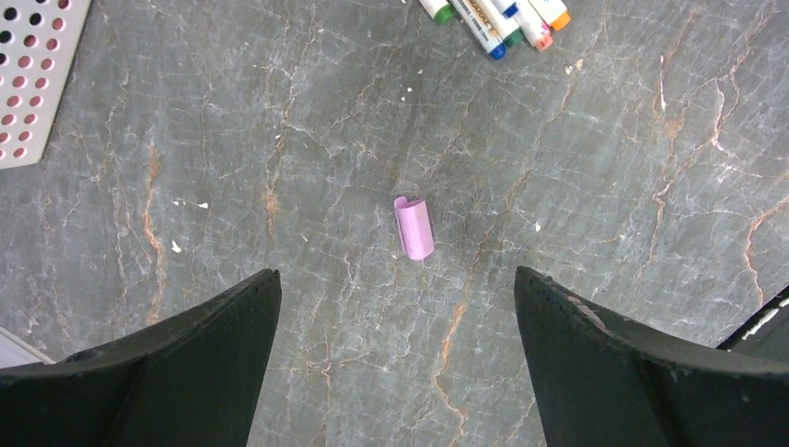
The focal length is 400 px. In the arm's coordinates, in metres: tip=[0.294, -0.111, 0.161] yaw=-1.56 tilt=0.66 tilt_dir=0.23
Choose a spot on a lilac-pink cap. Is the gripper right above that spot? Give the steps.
Lilac-pink cap: pixel (409, 209)
Where the gripper would land: (432, 202)
Offset right in the picture ~ -0.014 m
Offset up in the picture ~ -0.002 m
Picture right, in the arm's axes = (cos(yaw), sin(yaw)) = (cos(-1.56), sin(-1.56)) = (0.011, -1.000)
Picture up, in the arm's axes = (-sin(yaw), cos(yaw)) = (1.000, 0.011)
Move = offset right * picture right + offset up * picture up = -0.014 * (0.011, -1.000) + (-0.002) * (1.000, 0.011) = (-0.002, 0.014) m
New position = tip + move = (0.294, -0.111) + (-0.002, 0.014) = (0.292, -0.097) m
Length of the move = sqrt((-0.002)**2 + 0.014**2) = 0.014 m
Lined up (within 0.02 m)? 0.014 < 0.02, so yes
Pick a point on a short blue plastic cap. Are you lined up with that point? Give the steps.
Short blue plastic cap: pixel (497, 53)
Where the gripper would land: (432, 202)
Offset right in the picture ~ 0.041 m
Offset up in the picture ~ 0.099 m
Picture right, in the arm's axes = (cos(yaw), sin(yaw)) = (cos(-1.56), sin(-1.56)) = (0.011, -1.000)
Picture up, in the arm's axes = (-sin(yaw), cos(yaw)) = (1.000, 0.011)
Move = offset right * picture right + offset up * picture up = 0.041 * (0.011, -1.000) + 0.099 * (1.000, 0.011) = (0.099, -0.040) m
New position = tip + move = (0.294, -0.111) + (0.099, -0.040) = (0.393, -0.151) m
Length of the move = sqrt(0.099**2 + (-0.040)**2) = 0.107 m
Lined up (within 0.02 m)? 0.107 >= 0.02, so no
